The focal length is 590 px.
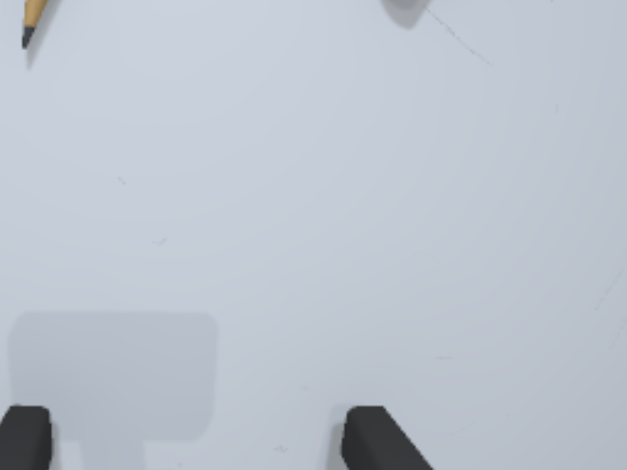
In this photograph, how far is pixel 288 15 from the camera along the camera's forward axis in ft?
0.372

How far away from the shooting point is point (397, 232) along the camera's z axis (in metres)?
0.129

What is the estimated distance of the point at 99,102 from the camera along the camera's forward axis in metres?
0.106

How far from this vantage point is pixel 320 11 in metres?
0.115

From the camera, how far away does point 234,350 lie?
0.124 meters

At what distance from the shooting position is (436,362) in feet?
0.455

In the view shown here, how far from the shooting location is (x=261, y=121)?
0.380ft

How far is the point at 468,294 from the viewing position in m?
0.137

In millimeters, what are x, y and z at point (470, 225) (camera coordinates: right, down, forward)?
(37, -3, 134)

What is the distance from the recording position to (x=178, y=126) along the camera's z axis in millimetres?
111

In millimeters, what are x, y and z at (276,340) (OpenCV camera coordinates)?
(-8, 23, 126)
